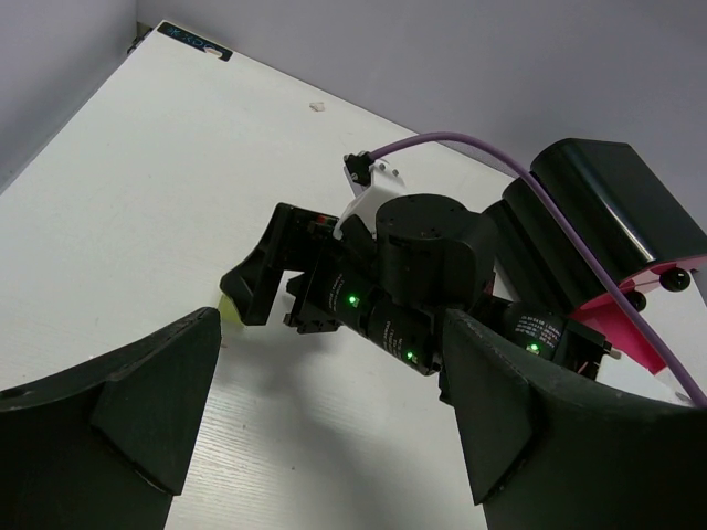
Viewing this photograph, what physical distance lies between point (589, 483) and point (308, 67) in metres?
0.738

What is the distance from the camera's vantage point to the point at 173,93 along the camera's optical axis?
0.590 meters

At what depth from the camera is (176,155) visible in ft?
1.748

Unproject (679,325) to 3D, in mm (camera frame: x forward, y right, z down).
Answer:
(754, 589, 98)

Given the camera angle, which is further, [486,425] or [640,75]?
[640,75]

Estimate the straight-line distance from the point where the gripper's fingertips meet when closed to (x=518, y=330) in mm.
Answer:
165

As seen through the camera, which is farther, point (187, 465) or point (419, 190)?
point (419, 190)

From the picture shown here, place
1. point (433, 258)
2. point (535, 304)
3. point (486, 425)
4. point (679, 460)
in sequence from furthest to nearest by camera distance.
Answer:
point (535, 304)
point (433, 258)
point (486, 425)
point (679, 460)

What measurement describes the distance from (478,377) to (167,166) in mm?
503

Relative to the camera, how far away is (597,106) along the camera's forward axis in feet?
2.253

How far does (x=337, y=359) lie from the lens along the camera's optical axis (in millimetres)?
465

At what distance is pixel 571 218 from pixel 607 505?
540 mm

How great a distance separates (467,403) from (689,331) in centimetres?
86.1

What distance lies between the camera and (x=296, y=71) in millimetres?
708

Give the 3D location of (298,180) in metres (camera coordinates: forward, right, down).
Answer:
(0.589, -0.063, -0.120)

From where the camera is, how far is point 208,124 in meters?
0.583

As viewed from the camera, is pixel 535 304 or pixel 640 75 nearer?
pixel 535 304

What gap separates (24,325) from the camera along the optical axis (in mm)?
368

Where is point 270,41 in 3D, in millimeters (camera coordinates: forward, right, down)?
(677, -118, -358)

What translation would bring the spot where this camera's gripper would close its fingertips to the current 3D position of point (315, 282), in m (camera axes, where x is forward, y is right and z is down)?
(0.191, -0.018, -0.007)

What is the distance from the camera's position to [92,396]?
7.7 centimetres

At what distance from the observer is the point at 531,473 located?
78 mm

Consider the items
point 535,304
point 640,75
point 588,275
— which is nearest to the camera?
point 588,275

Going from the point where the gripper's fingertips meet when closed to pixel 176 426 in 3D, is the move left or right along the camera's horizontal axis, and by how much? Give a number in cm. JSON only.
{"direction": "left", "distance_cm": 3.9}

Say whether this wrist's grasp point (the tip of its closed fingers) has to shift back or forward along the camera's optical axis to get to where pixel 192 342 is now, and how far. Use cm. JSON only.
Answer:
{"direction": "back", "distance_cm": 2.5}

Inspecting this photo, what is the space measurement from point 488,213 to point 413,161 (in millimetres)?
156

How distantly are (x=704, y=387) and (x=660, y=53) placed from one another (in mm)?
515
